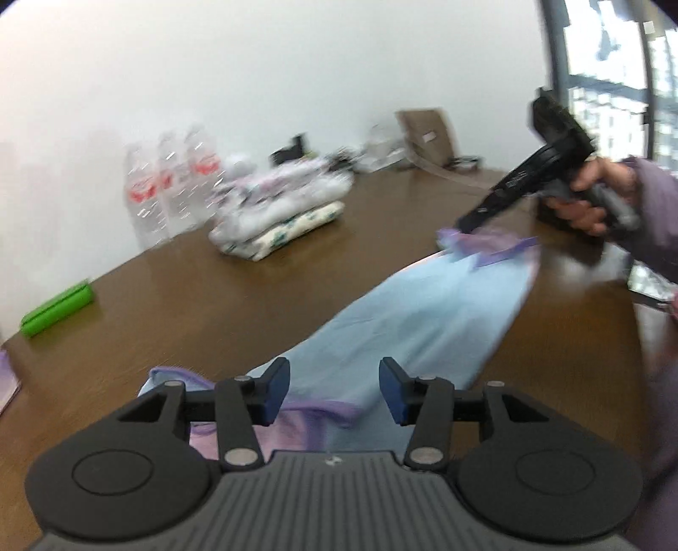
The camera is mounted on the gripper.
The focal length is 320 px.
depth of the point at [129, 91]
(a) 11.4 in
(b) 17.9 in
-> b
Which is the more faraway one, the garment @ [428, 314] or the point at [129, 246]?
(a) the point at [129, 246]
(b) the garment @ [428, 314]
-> a
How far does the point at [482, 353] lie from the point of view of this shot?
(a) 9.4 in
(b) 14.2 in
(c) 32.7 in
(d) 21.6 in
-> a
